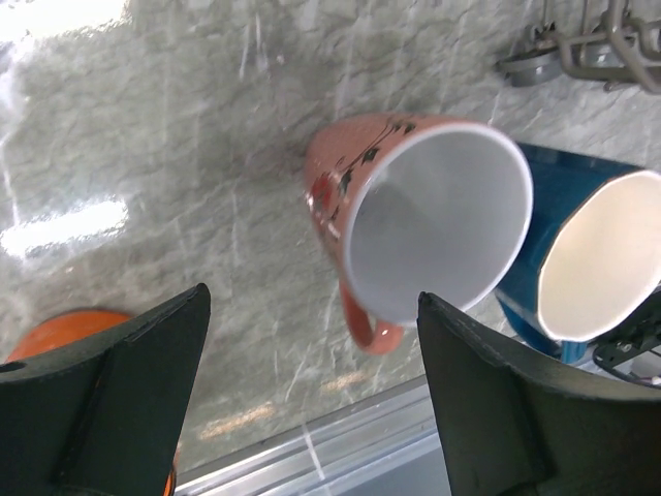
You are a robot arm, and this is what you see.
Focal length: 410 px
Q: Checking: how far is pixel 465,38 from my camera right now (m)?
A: Seen from the camera, pixel 465,38 lies at a depth of 0.230 m.
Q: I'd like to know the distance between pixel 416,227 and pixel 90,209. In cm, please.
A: The distance from pixel 416,227 to pixel 90,209 is 16.7 cm.
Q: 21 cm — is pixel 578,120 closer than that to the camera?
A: No
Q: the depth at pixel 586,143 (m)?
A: Along the camera's viewing axis, pixel 586,143 is 0.293 m out.
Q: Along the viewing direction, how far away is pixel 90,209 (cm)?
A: Seen from the camera, pixel 90,209 lies at a depth of 20.1 cm.
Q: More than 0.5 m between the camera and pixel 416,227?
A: No
